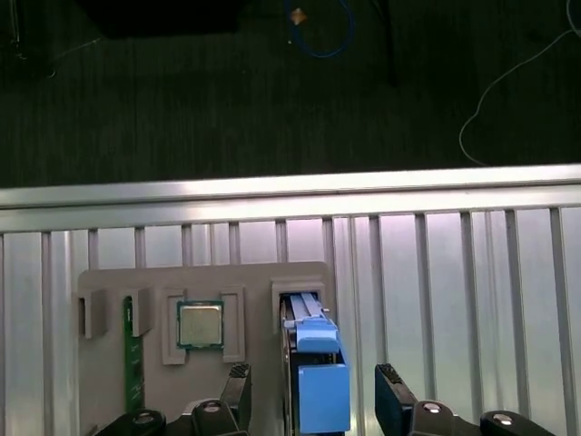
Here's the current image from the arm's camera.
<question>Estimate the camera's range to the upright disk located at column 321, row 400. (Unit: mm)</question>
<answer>142 mm</answer>
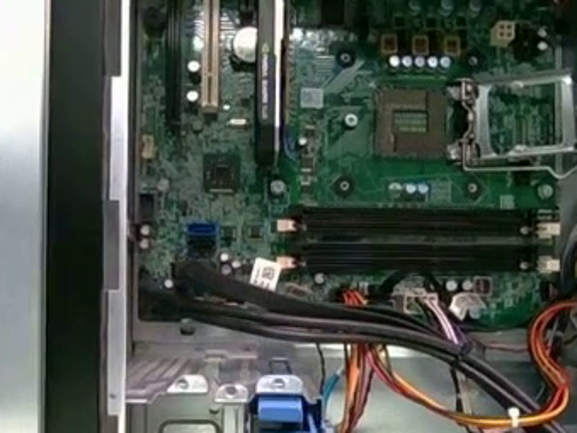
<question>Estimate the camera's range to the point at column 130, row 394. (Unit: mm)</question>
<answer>242 mm</answer>
